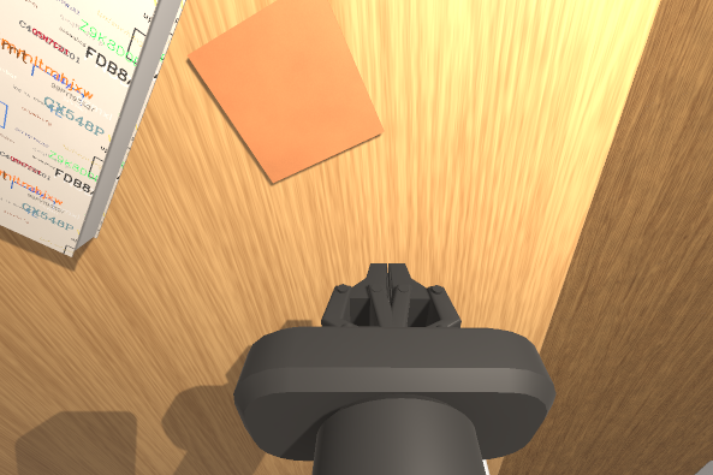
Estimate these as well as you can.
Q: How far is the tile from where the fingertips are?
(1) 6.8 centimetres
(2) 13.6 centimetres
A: 2
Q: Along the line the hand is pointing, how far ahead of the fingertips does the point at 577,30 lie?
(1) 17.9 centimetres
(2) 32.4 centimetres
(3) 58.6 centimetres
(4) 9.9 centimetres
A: 4
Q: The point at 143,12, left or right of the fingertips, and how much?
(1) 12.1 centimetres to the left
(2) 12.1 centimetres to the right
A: 1
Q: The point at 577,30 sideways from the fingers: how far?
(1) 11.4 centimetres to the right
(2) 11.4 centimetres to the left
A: 1
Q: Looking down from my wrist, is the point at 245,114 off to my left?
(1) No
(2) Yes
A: 2
